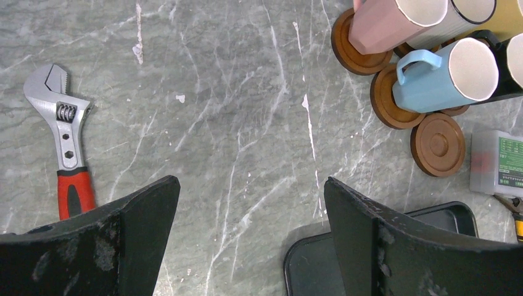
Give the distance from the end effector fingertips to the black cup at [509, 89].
around 16.6 inches

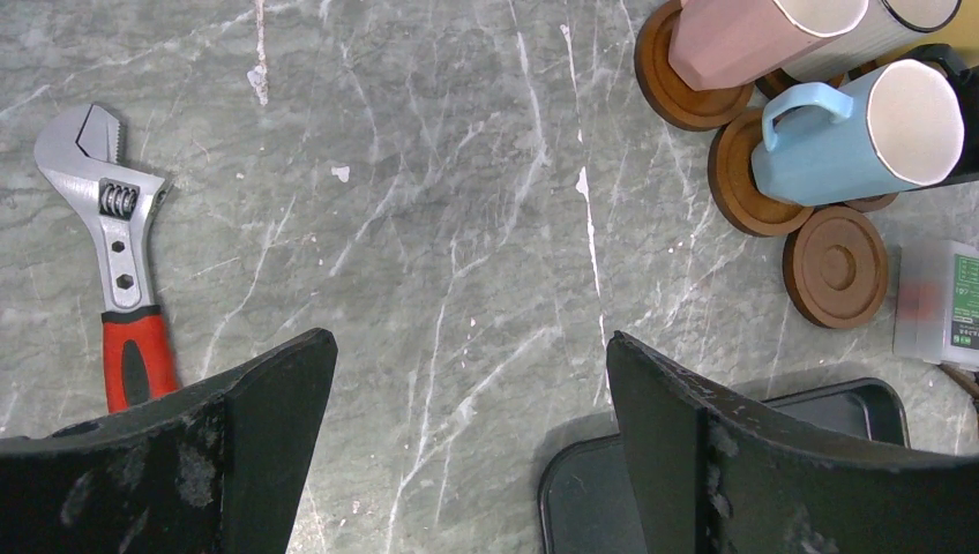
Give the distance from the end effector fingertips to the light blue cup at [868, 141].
around 12.2 inches

